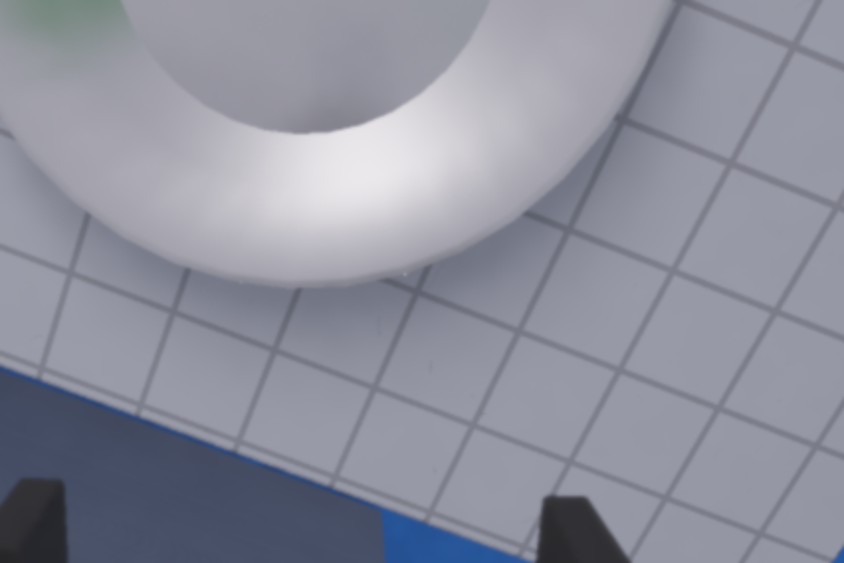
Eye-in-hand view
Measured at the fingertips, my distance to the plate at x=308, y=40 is 6.8 in.
